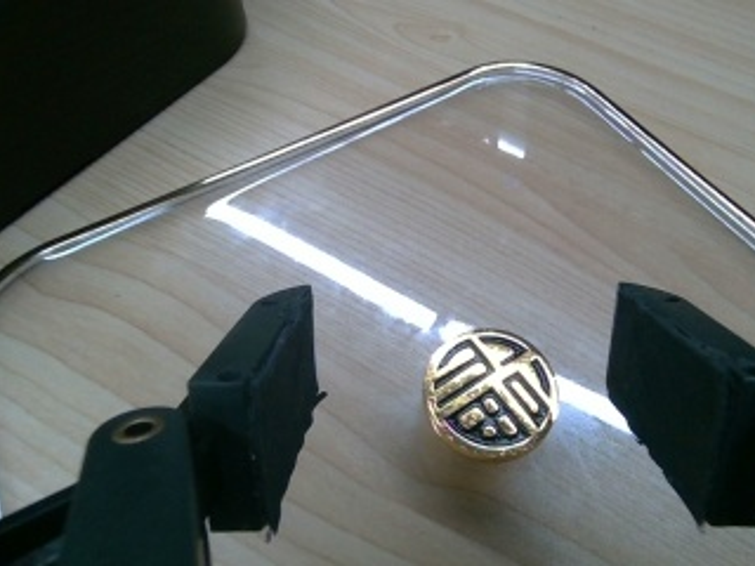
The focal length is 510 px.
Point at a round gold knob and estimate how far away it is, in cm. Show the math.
Location: (491, 392)
Edge pixels: (425, 395), (557, 395)
Size in the image = 557 − 425 = 132 px
True size ≈ 3.3 cm
Depth = focal length × true size / size in the image = 510 × 3.3 / 132 = 12.8 cm
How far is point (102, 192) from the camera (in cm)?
18.6
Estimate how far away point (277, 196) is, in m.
0.188
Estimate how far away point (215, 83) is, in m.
0.219
